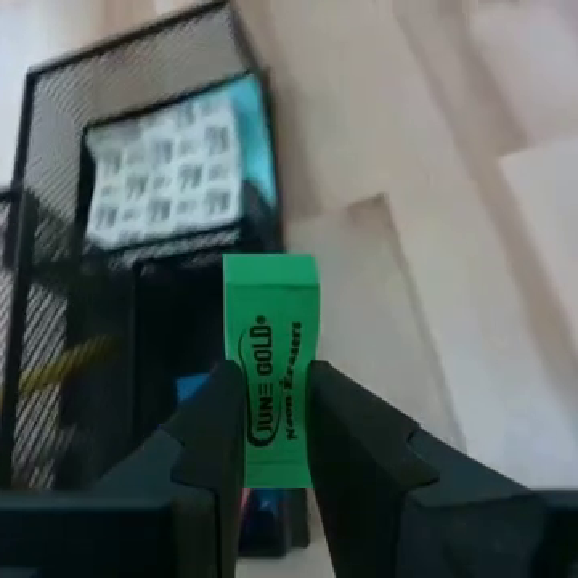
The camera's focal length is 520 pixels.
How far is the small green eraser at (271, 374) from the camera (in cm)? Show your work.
Physical span: about 4.4 cm
Endpoints: (271, 254), (271, 487)
Span in the image = 487 - 254 = 233 px
Depth = focal length * physical span / span in the image = 520 * 4.4 / 233 = 9.8 cm
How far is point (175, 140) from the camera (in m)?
0.236
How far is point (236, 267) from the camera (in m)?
0.096
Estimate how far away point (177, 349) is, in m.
0.202
